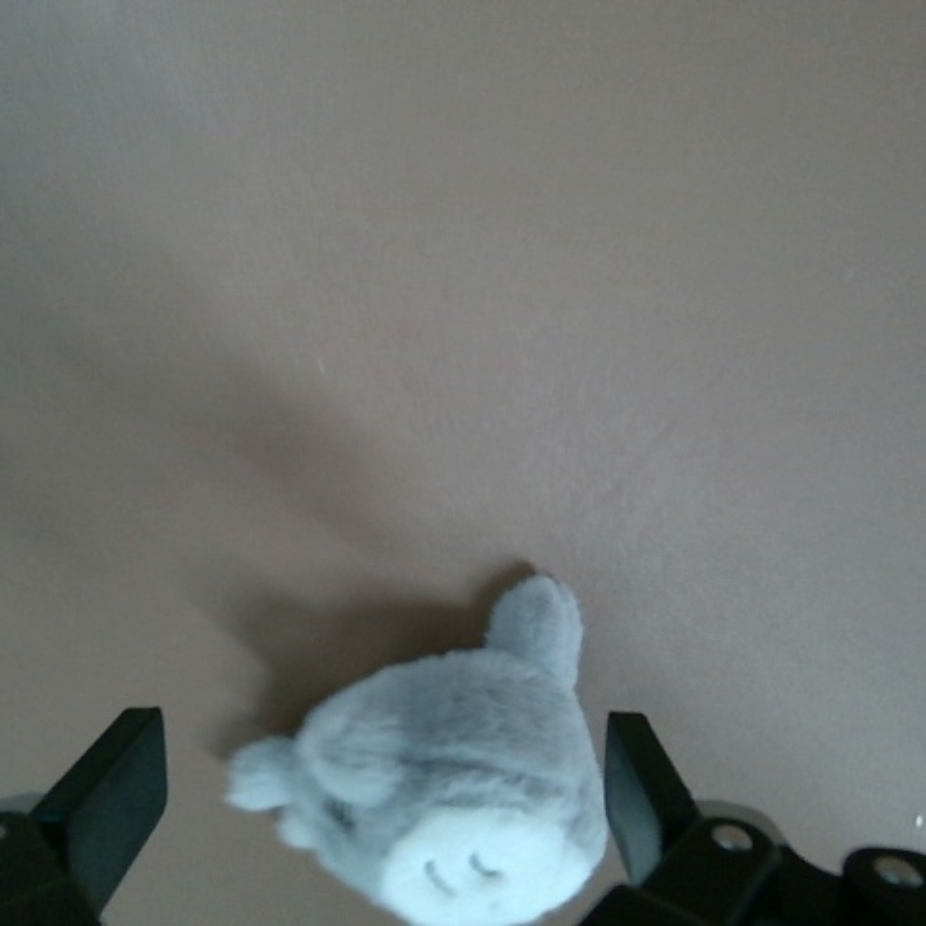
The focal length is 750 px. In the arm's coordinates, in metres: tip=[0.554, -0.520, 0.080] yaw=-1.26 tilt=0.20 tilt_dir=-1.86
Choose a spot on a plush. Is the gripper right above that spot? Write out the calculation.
Plush: at (446, 774)
Going straight down, the gripper lands at: (358, 616)
Error right in the image ≈ 0.018 m
Error up in the image ≈ -0.020 m
Image right, in the arm's axes = (cos(yaw), sin(yaw)) = (cos(-1.26), sin(-1.26)) = (0.306, -0.952)
Image up, in the arm's axes = (-sin(yaw), cos(yaw)) = (0.952, 0.306)
Move = error right * image right + error up * image up = 0.018 * (0.306, -0.952) + (-0.020) * (0.952, 0.306) = (-0.014, -0.023) m
Target = tip + move = (0.554, -0.520) + (-0.014, -0.023) = (0.540, -0.543) m
Distance to move = sqrt((-0.014)^2 + (-0.023)^2) = 0.027 m
Lined up (within 0.02 m)? 0.027 >= 0.02, so no
